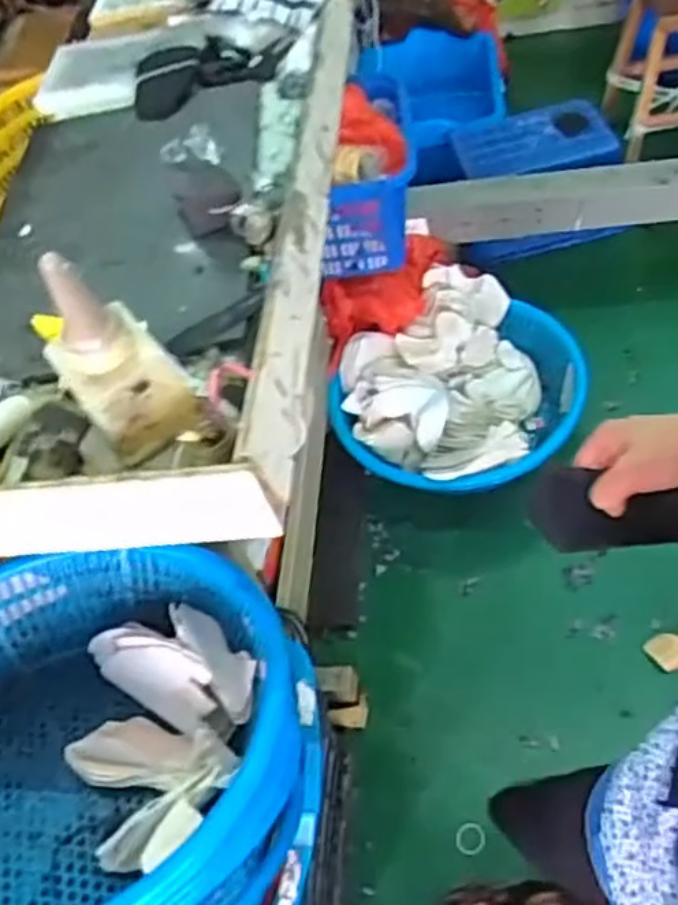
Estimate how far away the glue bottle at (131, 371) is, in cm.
87.4
